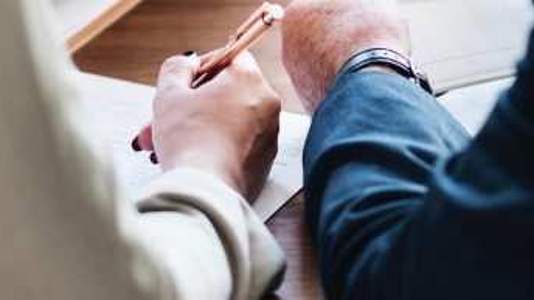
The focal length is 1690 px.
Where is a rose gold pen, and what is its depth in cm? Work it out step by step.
Location: (239, 41)
Edges: (191, 86), (280, 5)
Apparent span = √((280 - 191)² + (86 - 5)²) = 120 px
True span ≈ 7.6 cm
Depth = focal length · true span / apparent span = 1690 · 7.6 / 120 = 107.0 cm
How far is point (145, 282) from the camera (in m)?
0.852
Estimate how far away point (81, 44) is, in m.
1.171
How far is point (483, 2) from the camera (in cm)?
116.1
